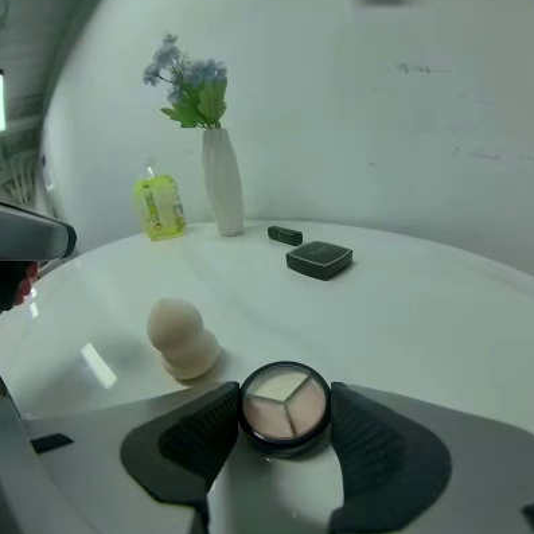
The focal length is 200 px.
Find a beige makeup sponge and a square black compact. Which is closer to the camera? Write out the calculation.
Beige makeup sponge: at (180, 339), depth ≈ 10.9 cm
Square black compact: at (319, 257), depth ≈ 23.9 cm
Comparison: 10.9 < 23.9
Closer: beige makeup sponge
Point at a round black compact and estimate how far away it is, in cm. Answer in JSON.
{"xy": [284, 406], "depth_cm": 9.4}
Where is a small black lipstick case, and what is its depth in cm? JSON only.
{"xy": [284, 233], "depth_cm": 34.3}
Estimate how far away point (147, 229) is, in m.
0.444
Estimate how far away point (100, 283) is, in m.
0.286
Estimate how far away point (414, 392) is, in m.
0.107
